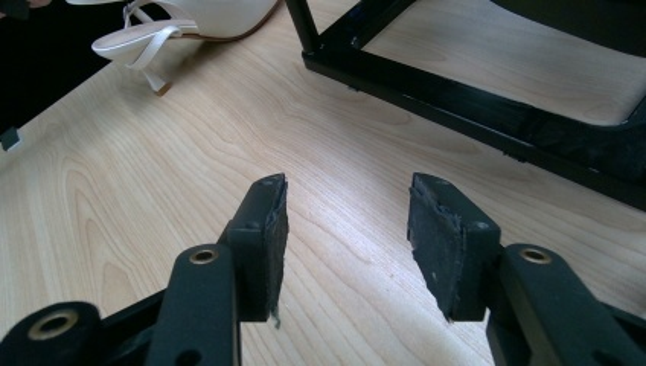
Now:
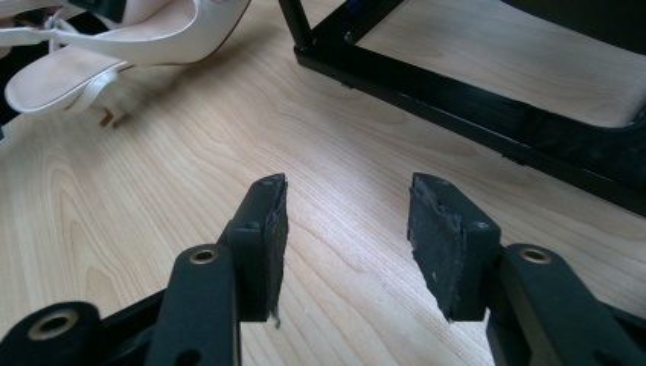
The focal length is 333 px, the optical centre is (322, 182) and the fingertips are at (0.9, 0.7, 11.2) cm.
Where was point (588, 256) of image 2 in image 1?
[586, 247]
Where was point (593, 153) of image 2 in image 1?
[593, 151]
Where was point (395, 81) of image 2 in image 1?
[400, 84]
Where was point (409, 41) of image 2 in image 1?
[412, 46]
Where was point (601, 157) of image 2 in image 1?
[600, 155]
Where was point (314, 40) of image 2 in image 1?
[322, 45]
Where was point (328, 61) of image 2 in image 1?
[335, 65]
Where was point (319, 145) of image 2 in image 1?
[327, 145]
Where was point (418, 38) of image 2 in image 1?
[421, 43]
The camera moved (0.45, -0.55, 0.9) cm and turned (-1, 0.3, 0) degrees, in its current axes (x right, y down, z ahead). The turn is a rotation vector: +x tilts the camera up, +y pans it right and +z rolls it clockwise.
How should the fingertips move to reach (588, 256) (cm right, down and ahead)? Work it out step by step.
In image 1: (586, 247)
Lens distortion: small, but the shift is too small to rely on once the turn is undone
Depth by eye ≈ 14.5 cm
Right of the camera ≈ 11.8 cm
Down from the camera ≈ 3.3 cm
From the fingertips = (right, down, depth) - fingertips = (11.8, 3.3, 14.5) - (0.9, 0.7, 11.2) = (10.9, 2.6, 3.3) cm
Would closing now pinch that exact spot? no
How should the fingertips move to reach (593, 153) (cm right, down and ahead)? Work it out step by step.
In image 1: (593, 151)
Lens distortion: small
With the camera's turn undone = (593, 151) rotated by (1, -0.3, 0) degrees = (591, 145)
Shift in y = 145 - 153 = -8 px, too small to triangulate
Depth by eye ≈ 15.7 cm
Right of the camera ≈ 13.0 cm
Down from the camera ≈ -1.4 cm
From the fingertips = (right, down, depth) - fingertips = (13.0, -1.4, 15.7) - (0.9, 0.7, 11.2) = (12.1, -2.1, 4.5) cm
Would closing now pinch that exact spot? no
